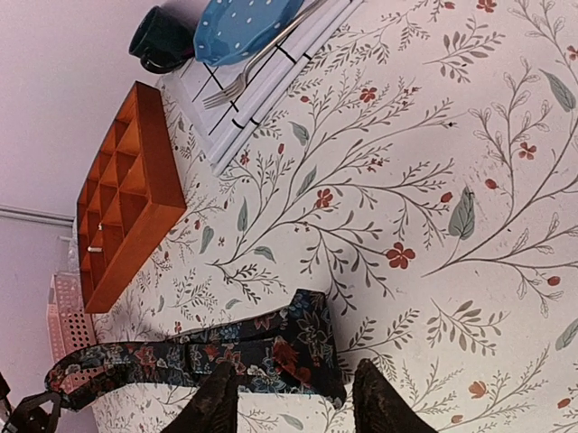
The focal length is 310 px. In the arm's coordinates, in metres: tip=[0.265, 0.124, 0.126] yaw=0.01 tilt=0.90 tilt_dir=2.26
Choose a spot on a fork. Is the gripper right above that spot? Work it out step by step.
Fork: pixel (236, 89)
Going straight down, the gripper lands at: (406, 321)
Error right in the image ≈ -0.163 m
Error up in the image ≈ 0.241 m
Image right, in the arm's axes = (cos(yaw), sin(yaw)) = (cos(0.01), sin(0.01)) = (1.000, 0.010)
Image up, in the arm's axes = (-sin(yaw), cos(yaw)) = (-0.010, 1.000)
Move = error right × image right + error up × image up = -0.163 × (1.000, 0.010) + 0.241 × (-0.010, 1.000) = (-0.165, 0.239) m
Target = tip + move = (0.265, 0.124) + (-0.165, 0.239) = (0.100, 0.363) m
Length of the move = √((-0.165)² + 0.239²) = 0.290 m
Lined up (within 0.02 m)? 0.290 ≥ 0.02, so no
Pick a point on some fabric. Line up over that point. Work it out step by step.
Fabric: pixel (470, 331)
Going straight down, the gripper lands at: (406, 321)
Error right in the image ≈ 0.043 m
Error up in the image ≈ -0.008 m
Image right, in the arm's axes = (cos(yaw), sin(yaw)) = (cos(0.01), sin(0.01)) = (1.000, 0.010)
Image up, in the arm's axes = (-sin(yaw), cos(yaw)) = (-0.010, 1.000)
Move = error right × image right + error up × image up = 0.043 × (1.000, 0.010) + (-0.008) × (-0.010, 1.000) = (0.043, -0.008) m
Target = tip + move = (0.265, 0.124) + (0.043, -0.008) = (0.308, 0.116) m
Length of the move = √(0.043² + (-0.008)²) = 0.044 m
Lined up before the move (within 0.02 m)? 0.044 ≥ 0.02, so no
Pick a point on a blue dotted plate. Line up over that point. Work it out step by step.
Blue dotted plate: pixel (236, 29)
Going straight down, the gripper lands at: (406, 321)
Error right in the image ≈ -0.162 m
Error up in the image ≈ 0.336 m
Image right, in the arm's axes = (cos(yaw), sin(yaw)) = (cos(0.01), sin(0.01)) = (1.000, 0.010)
Image up, in the arm's axes = (-sin(yaw), cos(yaw)) = (-0.010, 1.000)
Move = error right × image right + error up × image up = -0.162 × (1.000, 0.010) + 0.336 × (-0.010, 1.000) = (-0.165, 0.334) m
Target = tip + move = (0.265, 0.124) + (-0.165, 0.334) = (0.100, 0.458) m
Length of the move = √((-0.165)² + 0.334²) = 0.373 m
Lined up before the move (within 0.02 m)? 0.373 ≥ 0.02, so no
